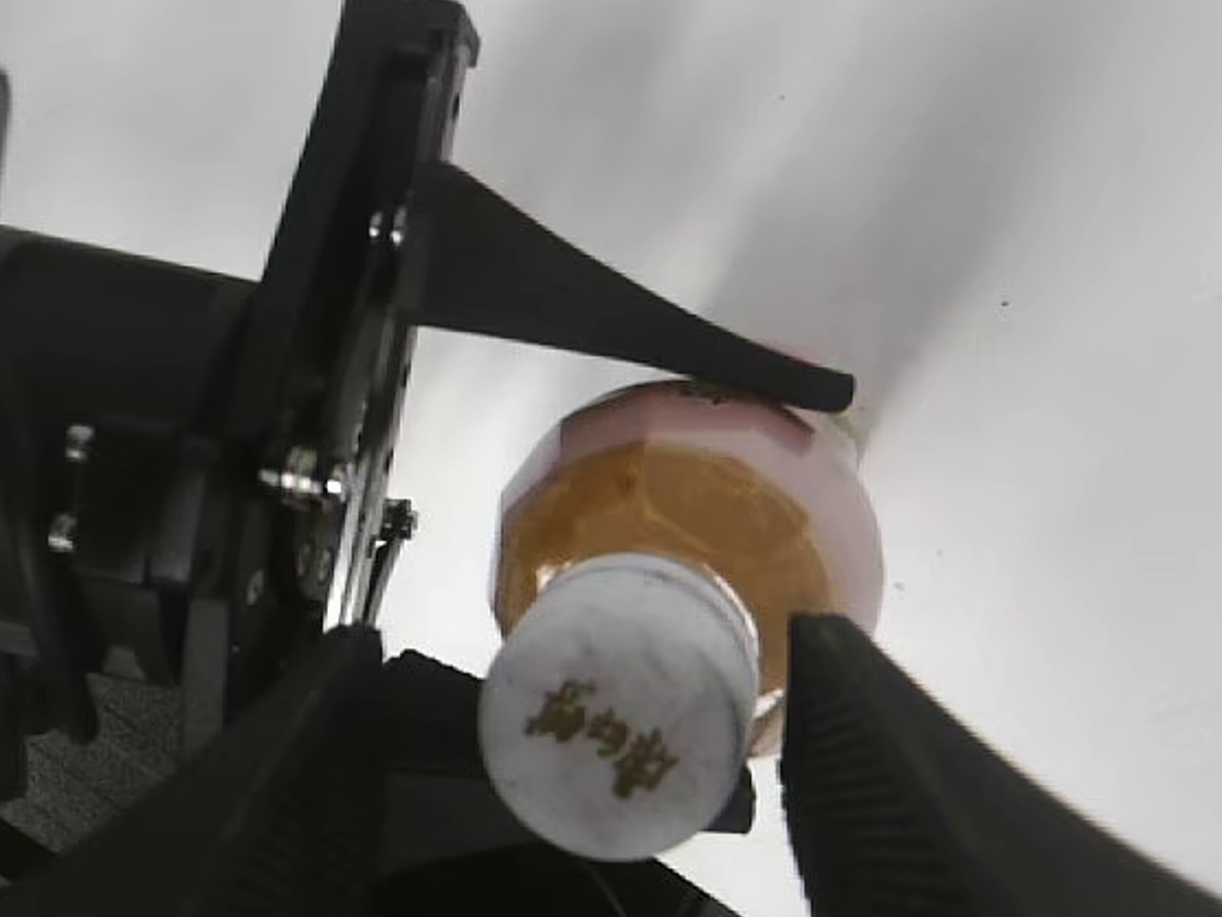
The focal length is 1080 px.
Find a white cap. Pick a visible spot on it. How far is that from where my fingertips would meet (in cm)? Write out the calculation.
Where the fingertips would meet: pixel (585, 700), depth ≈ 12.1 cm
White cap: pixel (618, 700), depth ≈ 11.5 cm
Forward = object depth - fingertip depth = 11.5 - 12.1 = -0.6 cm
Right of the fingertips ≈ 0.4 cm
Down from the fingertips ≈ -0.1 cm
Straight-line distance = √(forward² + right² + down²) = √((-0.6)² + 0.4² + (-0.1)²) = 0.7 cm
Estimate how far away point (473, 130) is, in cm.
34.0
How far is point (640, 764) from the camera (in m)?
0.115
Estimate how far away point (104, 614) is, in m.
0.158
